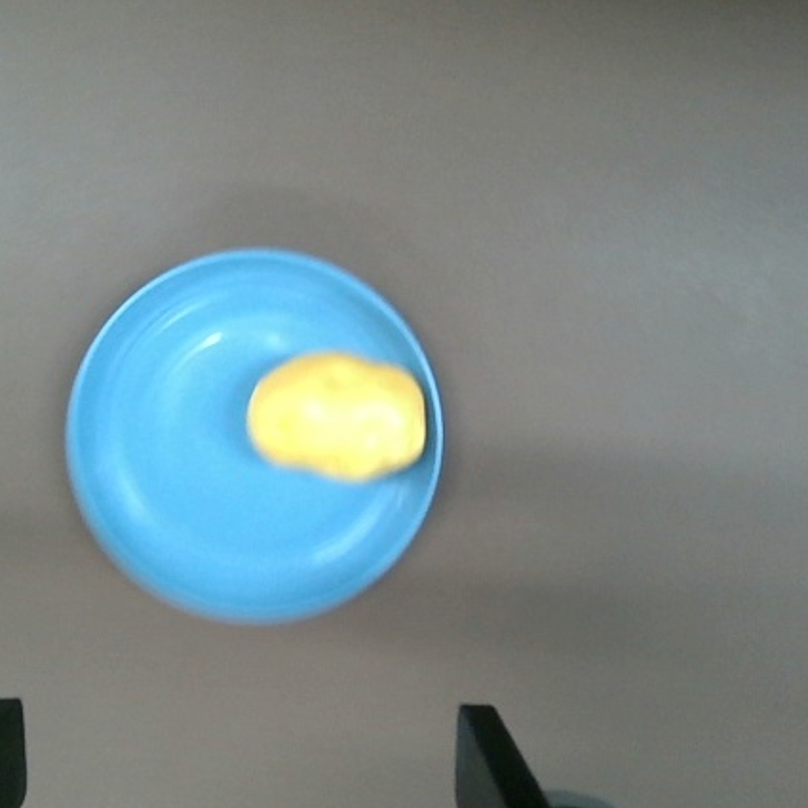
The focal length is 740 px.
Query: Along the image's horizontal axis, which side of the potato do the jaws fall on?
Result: left
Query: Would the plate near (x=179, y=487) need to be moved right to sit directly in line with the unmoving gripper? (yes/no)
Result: yes
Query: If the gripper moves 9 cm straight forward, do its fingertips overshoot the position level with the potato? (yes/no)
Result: no
